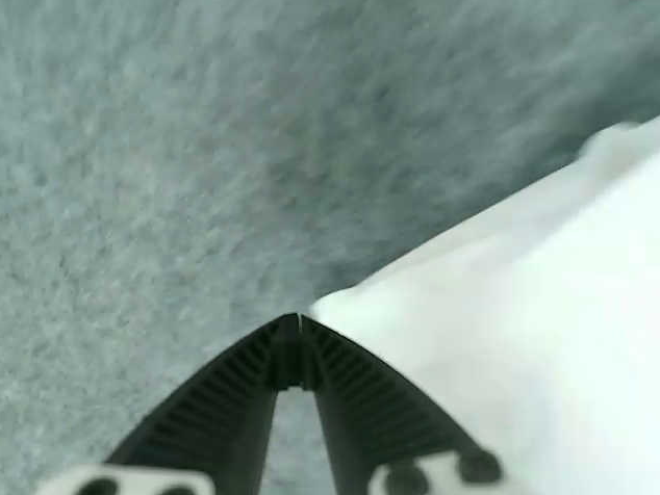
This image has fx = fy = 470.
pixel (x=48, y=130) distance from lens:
188 mm.
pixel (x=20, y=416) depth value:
198 mm.
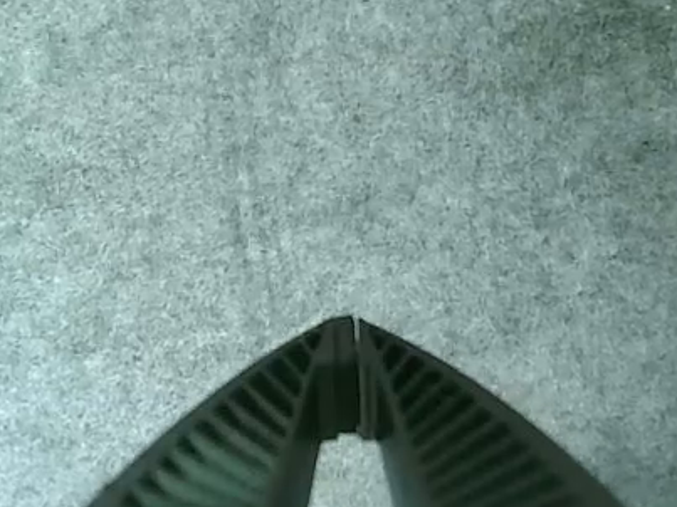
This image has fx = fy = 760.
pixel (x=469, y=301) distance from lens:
250 mm.
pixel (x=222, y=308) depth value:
266 mm.
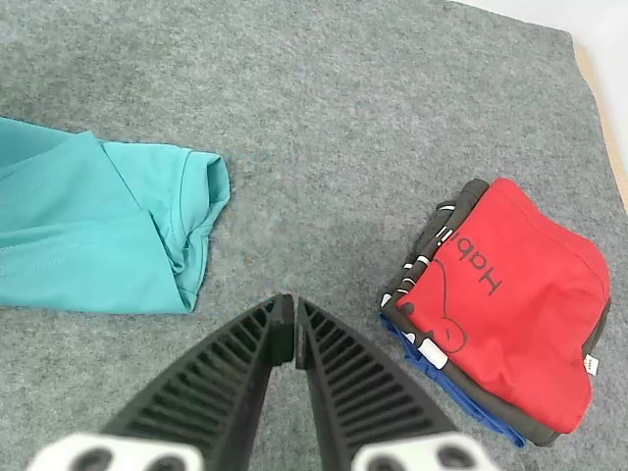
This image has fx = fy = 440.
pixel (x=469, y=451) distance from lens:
73 mm.
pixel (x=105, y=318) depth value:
295 mm.
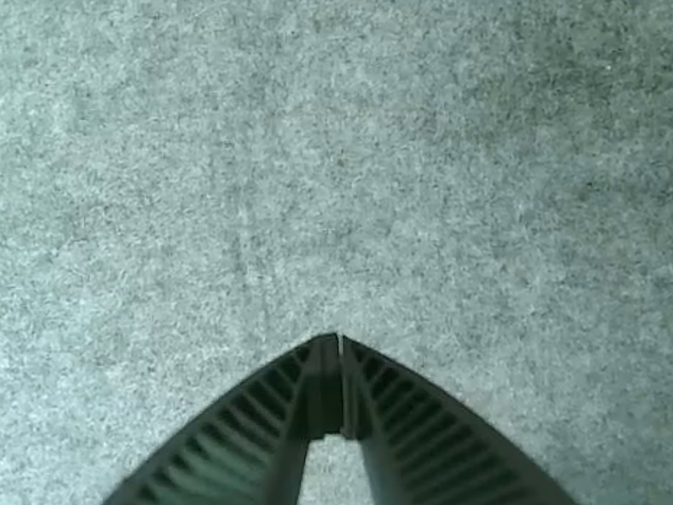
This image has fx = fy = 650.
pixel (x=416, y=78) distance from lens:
241 mm.
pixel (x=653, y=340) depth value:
239 mm.
